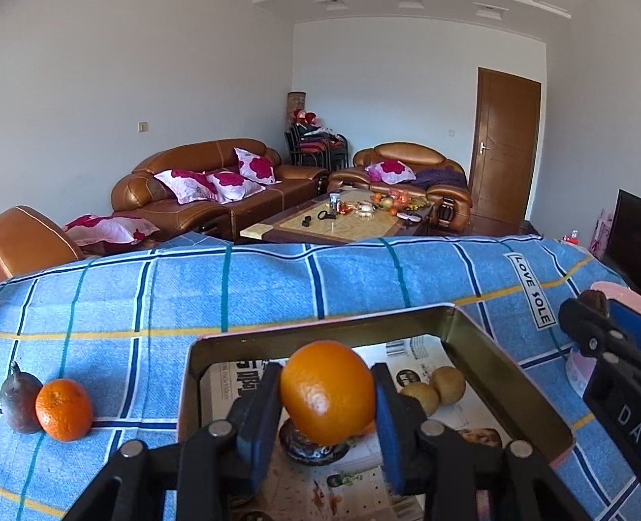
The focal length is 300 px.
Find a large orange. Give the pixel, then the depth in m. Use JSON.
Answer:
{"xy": [328, 391], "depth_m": 0.090}

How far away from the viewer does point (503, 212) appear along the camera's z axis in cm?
360.5

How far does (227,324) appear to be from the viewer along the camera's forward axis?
0.751ft

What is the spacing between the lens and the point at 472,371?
20.2cm

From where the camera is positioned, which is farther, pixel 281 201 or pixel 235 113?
pixel 235 113

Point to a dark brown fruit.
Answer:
(312, 446)

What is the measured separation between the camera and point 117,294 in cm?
22.8

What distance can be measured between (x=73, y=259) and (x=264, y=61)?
143.97 inches

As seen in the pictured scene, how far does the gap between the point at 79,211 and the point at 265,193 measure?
5.156ft

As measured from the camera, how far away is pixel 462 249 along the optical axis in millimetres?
295

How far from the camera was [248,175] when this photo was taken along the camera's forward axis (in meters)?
2.743

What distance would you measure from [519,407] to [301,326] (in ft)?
0.525

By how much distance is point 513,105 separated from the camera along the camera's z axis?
9.890ft

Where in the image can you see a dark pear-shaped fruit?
[20, 402]

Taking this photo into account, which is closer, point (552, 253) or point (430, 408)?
point (430, 408)

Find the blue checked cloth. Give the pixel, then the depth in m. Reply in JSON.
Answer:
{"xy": [261, 293], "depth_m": 0.245}

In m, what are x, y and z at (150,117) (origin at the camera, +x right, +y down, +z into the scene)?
(-1.484, -1.306, 2.138)

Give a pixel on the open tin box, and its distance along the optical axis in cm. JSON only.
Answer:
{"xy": [501, 362], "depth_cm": 16.6}

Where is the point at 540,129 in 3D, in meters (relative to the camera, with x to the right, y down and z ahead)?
(2.907, -1.868, 2.967)

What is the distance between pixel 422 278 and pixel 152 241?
1409mm

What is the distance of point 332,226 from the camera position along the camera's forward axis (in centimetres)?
153.6

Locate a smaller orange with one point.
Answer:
(64, 408)

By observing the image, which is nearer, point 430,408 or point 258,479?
point 258,479
